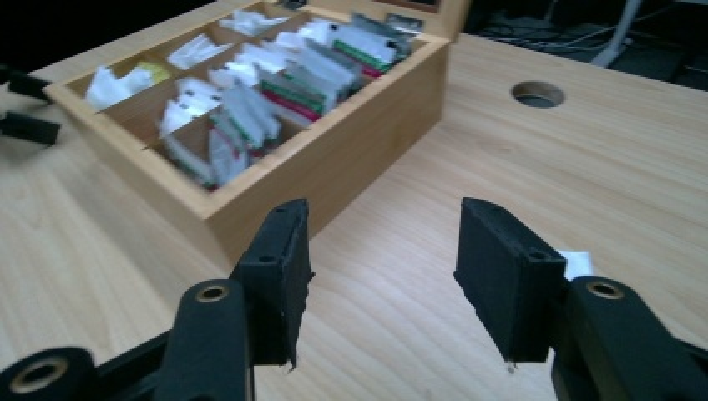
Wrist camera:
Say which is nearer to the lens: point [222, 166] or point [643, 124].
Answer: point [222, 166]
which of point [69, 218] and point [139, 276] does the camera see from farther away
Answer: point [69, 218]
Distance, point [139, 276] to point [134, 196]? Use m.
Answer: 0.086 metres
How far is point [55, 216] from me, looking through this camera? Use m.
Answer: 0.292 metres
what depth is point [134, 196] at
Use m.
Answer: 0.301 metres
What distance is there between point [486, 151] and point [643, 124]? Use m.
Answer: 0.141 metres
What depth does the camera see point [486, 151] at? Use m.
Answer: 0.303 metres
